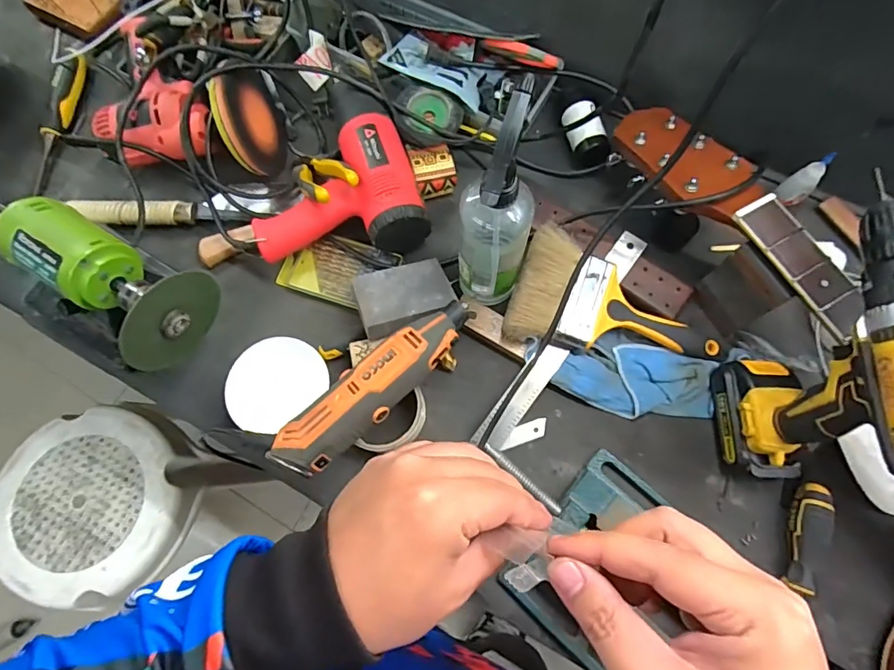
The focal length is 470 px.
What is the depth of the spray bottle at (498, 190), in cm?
43.3
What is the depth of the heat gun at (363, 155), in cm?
54.0
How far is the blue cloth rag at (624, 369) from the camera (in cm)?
50.4
